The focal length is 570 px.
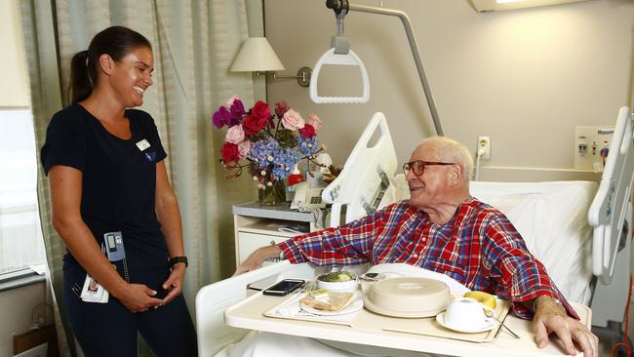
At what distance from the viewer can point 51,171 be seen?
1.55m

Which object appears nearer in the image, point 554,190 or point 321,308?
point 321,308

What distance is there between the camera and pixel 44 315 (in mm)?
2441

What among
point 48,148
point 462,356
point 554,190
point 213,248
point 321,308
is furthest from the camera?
point 213,248

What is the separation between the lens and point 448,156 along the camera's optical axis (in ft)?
5.90

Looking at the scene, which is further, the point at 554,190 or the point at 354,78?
the point at 354,78

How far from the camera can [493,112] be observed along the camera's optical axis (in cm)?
250

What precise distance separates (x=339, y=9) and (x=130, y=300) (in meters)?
1.11

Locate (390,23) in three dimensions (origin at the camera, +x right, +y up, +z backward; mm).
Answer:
(351, 738, -2723)

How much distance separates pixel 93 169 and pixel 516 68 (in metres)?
1.74

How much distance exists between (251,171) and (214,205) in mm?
466

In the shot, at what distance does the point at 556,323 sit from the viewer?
1.11m

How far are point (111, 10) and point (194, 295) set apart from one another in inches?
53.0

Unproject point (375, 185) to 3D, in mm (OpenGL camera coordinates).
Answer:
(224, -28, -2205)

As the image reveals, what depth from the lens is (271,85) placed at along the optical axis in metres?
3.21

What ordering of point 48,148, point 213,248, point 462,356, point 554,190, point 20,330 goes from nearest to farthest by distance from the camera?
point 462,356
point 48,148
point 554,190
point 20,330
point 213,248

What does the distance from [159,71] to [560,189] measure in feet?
5.84

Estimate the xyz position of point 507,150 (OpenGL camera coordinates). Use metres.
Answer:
(0.83, 0.12, -2.48)

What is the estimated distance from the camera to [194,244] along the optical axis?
2.71m

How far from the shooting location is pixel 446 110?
261 cm

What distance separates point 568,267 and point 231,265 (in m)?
1.77

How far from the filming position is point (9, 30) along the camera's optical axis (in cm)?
230

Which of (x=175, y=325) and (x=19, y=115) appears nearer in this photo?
(x=175, y=325)
